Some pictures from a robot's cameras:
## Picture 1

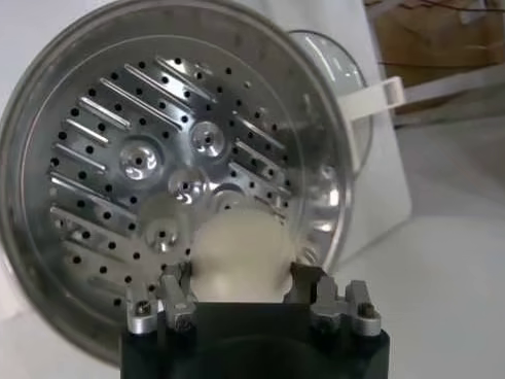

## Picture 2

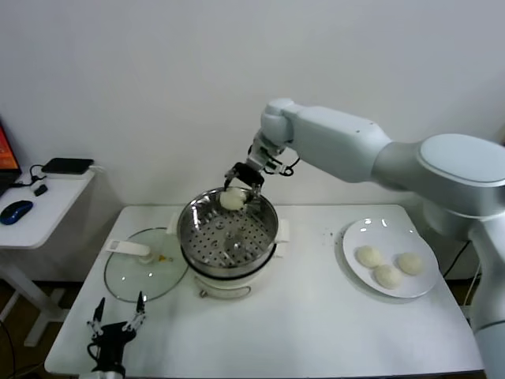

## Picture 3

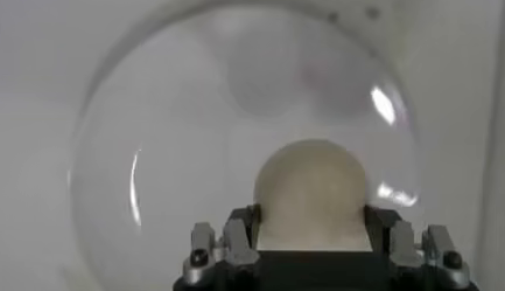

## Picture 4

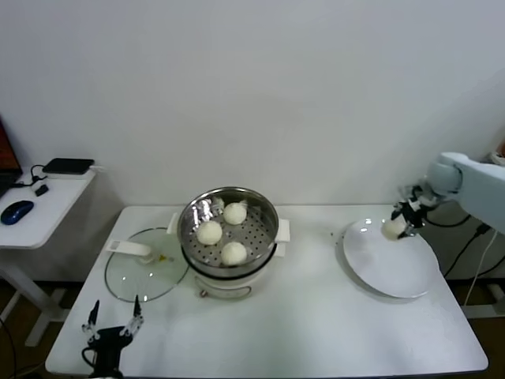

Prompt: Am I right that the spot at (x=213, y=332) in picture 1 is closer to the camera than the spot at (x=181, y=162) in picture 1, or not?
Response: Yep.

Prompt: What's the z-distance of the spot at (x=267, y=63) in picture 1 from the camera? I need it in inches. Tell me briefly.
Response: Maybe 13.5 inches.

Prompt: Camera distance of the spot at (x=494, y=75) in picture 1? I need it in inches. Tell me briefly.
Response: 45.4 inches, roughly.

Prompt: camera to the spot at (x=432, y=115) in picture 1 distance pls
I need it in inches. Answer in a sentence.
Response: I'd estimate 55.6 inches.

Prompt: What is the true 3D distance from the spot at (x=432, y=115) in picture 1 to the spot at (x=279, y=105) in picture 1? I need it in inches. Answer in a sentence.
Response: My estimate is 49.3 inches.

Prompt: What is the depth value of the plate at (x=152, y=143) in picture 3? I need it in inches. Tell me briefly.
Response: Depth: 12.6 inches.

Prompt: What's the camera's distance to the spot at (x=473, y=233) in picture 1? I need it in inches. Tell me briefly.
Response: Close to 24.0 inches.

